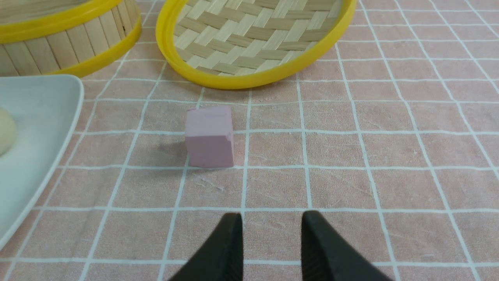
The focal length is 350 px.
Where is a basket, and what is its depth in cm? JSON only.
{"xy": [236, 44], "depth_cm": 39.9}
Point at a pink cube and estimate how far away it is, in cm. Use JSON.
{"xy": [208, 120], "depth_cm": 27.1}
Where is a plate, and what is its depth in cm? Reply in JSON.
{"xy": [40, 98], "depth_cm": 33.8}
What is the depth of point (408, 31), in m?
0.43
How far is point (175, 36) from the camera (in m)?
0.42
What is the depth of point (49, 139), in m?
0.31
